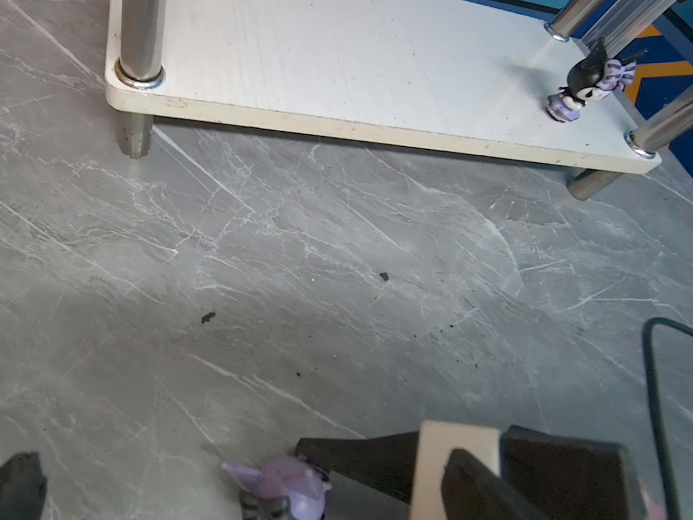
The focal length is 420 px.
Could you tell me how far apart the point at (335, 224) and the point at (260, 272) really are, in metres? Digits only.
0.081

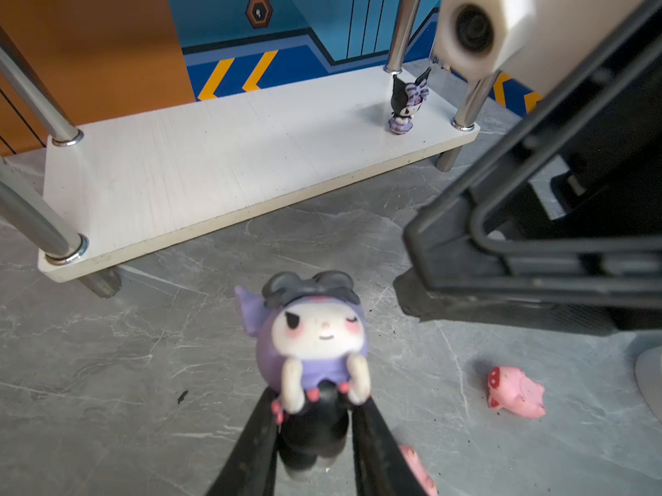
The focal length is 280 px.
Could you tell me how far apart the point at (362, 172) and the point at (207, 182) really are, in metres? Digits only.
0.168

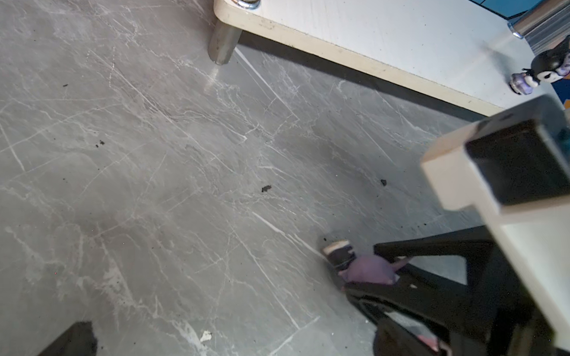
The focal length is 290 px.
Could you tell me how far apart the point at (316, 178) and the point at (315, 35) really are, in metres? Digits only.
0.121

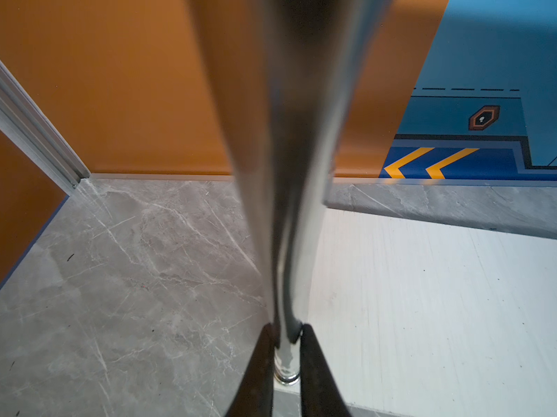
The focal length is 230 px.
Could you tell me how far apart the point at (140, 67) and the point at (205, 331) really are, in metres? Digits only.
0.353

